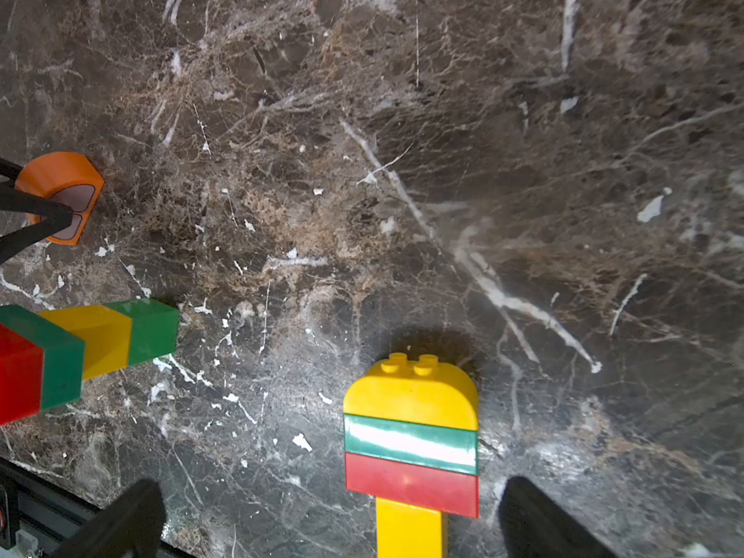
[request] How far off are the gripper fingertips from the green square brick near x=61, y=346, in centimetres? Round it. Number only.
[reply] 16
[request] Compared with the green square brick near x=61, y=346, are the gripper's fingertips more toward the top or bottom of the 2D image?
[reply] bottom
